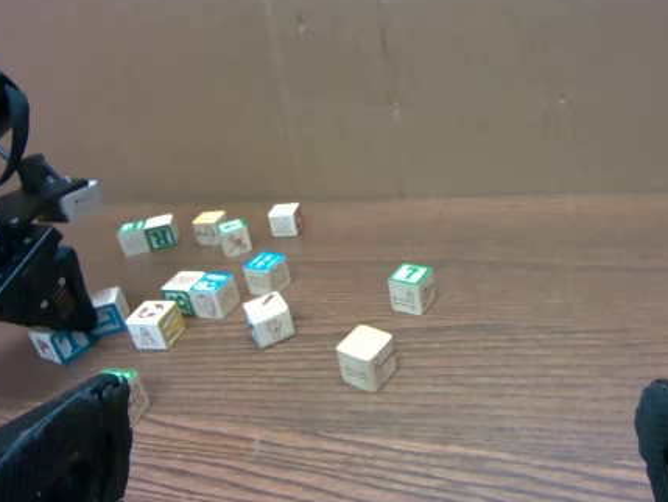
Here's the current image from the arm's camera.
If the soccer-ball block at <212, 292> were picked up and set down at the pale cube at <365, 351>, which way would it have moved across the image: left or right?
right
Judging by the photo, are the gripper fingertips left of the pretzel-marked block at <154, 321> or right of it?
right
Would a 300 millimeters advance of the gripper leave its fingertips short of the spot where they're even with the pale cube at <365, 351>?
no
